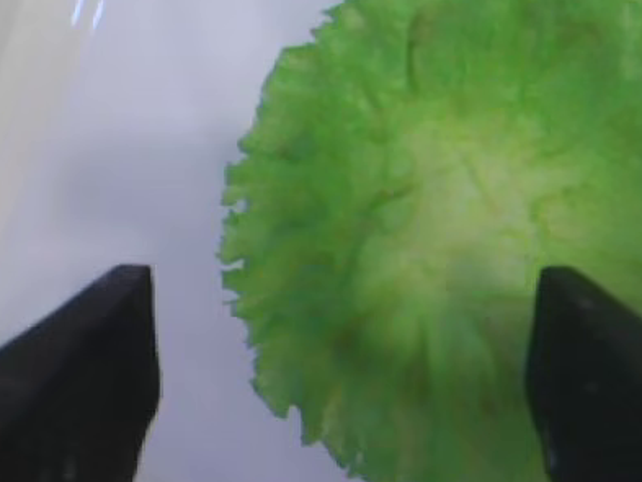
Given the surface at <536, 360> and the lettuce seen at <505, 203>, the farther one from the lens is the lettuce seen at <505, 203>.
The distance from the camera to the surface at <624, 128> is 152 mm.
In this image, the depth of the surface at <533, 273> is roughly 164 mm.
Taking depth into account, the surface at <456, 247> and the lettuce seen at <505, 203> are 14 mm apart.
The surface at <456, 247> appears at a camera distance of 168 mm.
The camera sees the surface at <450, 466> at a depth of 168 mm.
The surface at <623, 4> has a depth from the camera of 148 mm.
The photo places the surface at <407, 191> at a depth of 170 mm.
